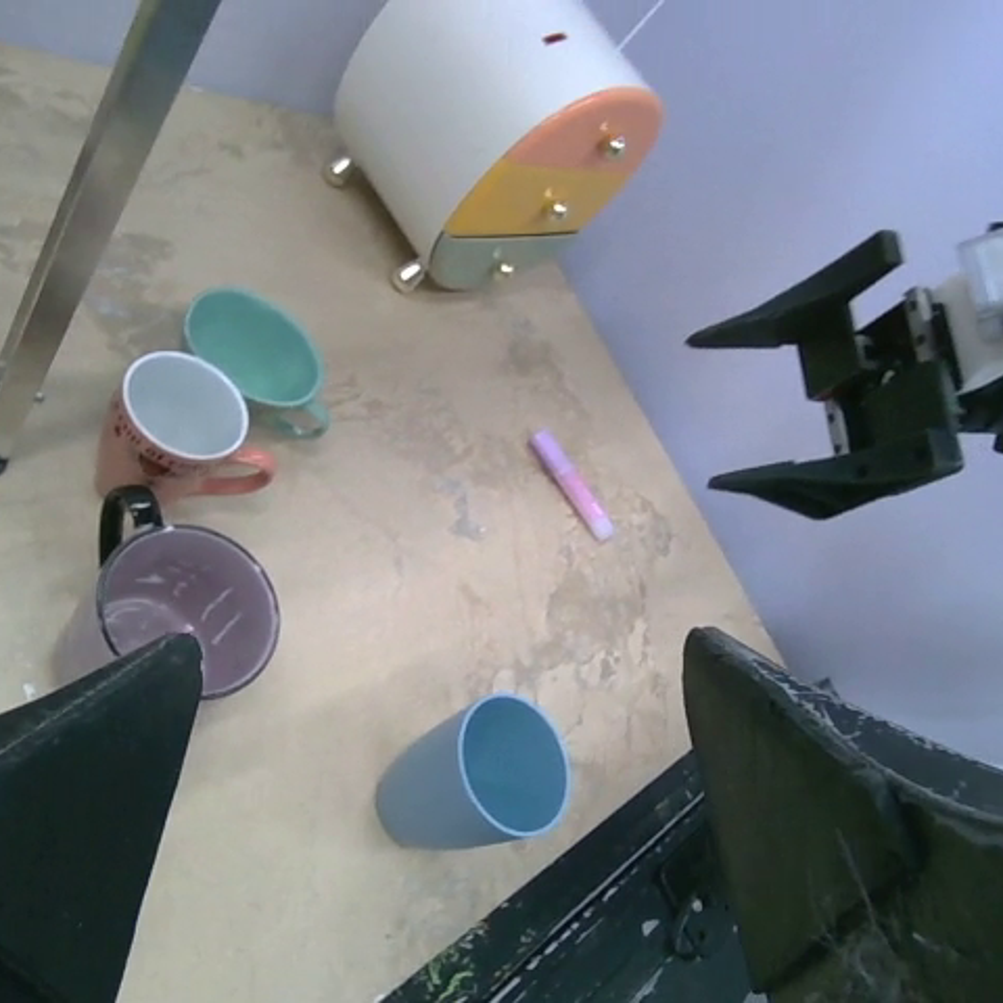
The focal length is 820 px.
### Which direction, right or left, is a sideways-moving arm going if it passes over the black handle seen at (x=132, y=500) before the blue cup seen at (x=458, y=784)?
right

### Could the gripper sweep through the whole right half of the photo and hit the pale mug seen at (x=174, y=429)?
no

### Moving sideways, through which edge could the pale mug seen at (x=174, y=429) leave the frame after the shorter trip: left or right?
left

### From the camera's view, which side of the blue cup seen at (x=458, y=784) faces away from the black handle seen at (x=132, y=500), left or right, so a sideways reach there won't hit the black handle seen at (x=132, y=500)?
right

